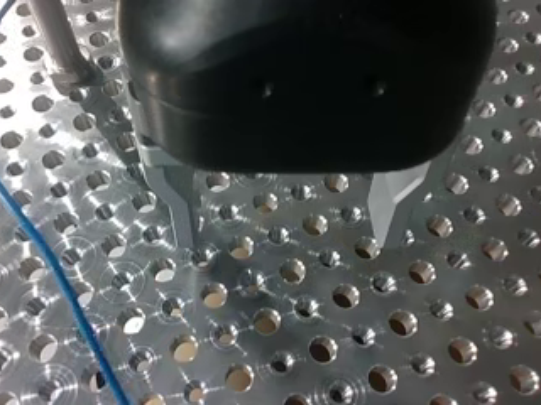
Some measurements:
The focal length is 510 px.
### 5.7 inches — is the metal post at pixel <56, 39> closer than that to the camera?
No.

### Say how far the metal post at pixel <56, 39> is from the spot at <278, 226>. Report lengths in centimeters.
11.0 centimeters.

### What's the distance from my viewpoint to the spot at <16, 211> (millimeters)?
185 millimeters.

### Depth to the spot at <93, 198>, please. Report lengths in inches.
7.4 inches.

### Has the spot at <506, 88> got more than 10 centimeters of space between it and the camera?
Yes.

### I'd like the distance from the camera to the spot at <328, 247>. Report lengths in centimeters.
18.3 centimeters.

